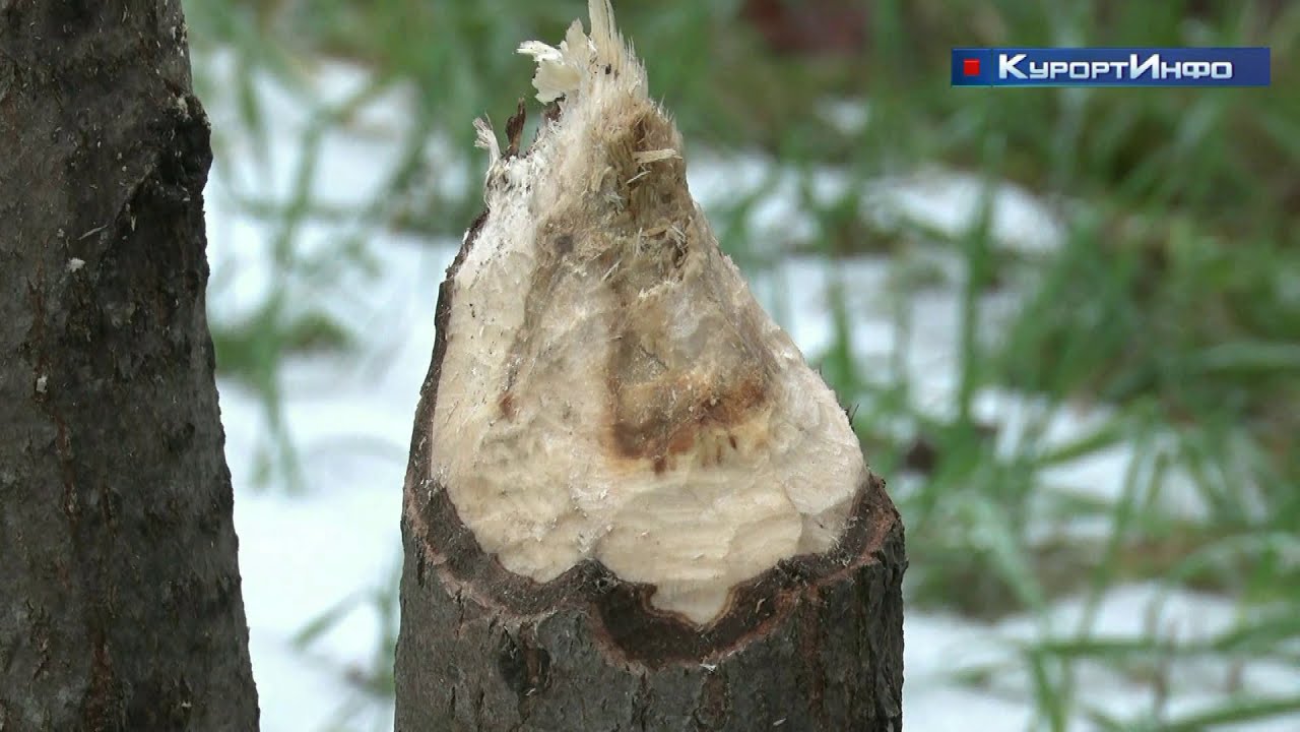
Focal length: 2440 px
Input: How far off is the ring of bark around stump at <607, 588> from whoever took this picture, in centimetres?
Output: 72.0 cm
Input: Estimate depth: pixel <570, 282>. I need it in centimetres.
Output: 74.9 cm
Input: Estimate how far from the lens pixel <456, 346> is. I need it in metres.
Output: 0.770 m
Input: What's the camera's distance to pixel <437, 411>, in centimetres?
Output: 76.5 cm
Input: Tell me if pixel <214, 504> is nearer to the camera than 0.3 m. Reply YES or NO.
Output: NO
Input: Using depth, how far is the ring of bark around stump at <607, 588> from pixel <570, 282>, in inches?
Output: 3.8 in
